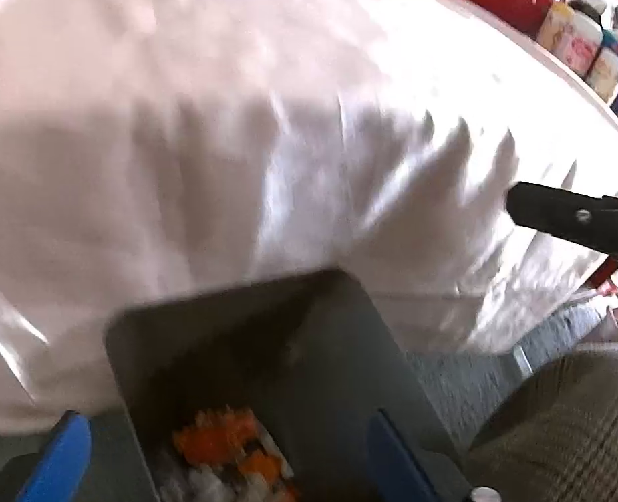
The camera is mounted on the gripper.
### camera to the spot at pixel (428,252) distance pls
11.7 inches

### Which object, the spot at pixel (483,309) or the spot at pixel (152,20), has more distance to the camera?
the spot at pixel (483,309)

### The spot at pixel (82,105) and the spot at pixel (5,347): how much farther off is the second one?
2.3 inches

